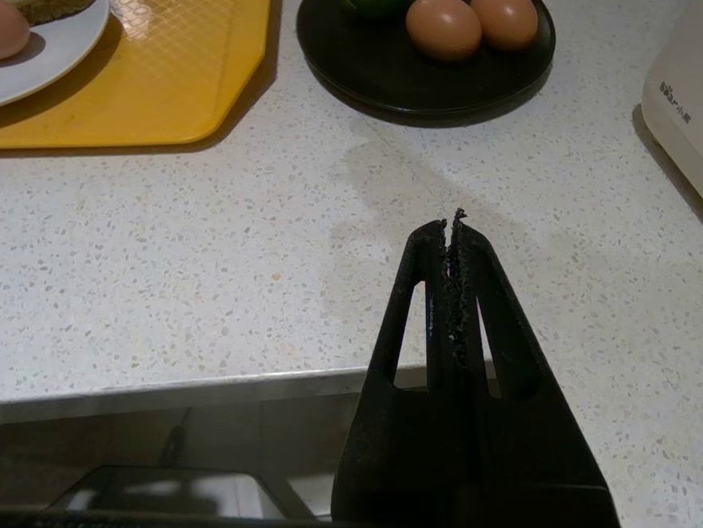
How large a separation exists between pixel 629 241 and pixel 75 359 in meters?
0.340

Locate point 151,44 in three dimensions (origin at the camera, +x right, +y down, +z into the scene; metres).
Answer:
(-0.158, -0.175, 0.425)

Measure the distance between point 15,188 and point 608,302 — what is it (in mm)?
387

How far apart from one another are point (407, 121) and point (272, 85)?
0.355 feet

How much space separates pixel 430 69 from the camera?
39.7 cm

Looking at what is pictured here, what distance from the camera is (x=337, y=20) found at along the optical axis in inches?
16.61

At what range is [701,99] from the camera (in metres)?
0.297

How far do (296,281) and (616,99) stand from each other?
0.937 ft

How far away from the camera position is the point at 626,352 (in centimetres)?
28.7

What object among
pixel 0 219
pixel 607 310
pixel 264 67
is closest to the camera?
pixel 607 310

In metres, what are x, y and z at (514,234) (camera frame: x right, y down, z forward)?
(0.106, -0.019, 0.327)

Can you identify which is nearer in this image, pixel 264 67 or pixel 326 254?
pixel 326 254

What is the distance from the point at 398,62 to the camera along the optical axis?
402 mm

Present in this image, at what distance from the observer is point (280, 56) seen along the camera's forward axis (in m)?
0.417

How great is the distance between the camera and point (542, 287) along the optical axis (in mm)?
308

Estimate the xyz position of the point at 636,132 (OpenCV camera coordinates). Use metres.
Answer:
(0.215, -0.099, 0.369)

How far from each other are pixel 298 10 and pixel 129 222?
24.1 cm

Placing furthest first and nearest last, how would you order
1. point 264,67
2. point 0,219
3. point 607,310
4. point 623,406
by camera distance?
point 264,67, point 0,219, point 607,310, point 623,406

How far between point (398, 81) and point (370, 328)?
0.200 metres

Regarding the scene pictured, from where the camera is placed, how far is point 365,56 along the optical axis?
40.4 centimetres

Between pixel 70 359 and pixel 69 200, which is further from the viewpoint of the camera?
pixel 69 200

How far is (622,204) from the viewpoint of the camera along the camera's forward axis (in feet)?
1.109
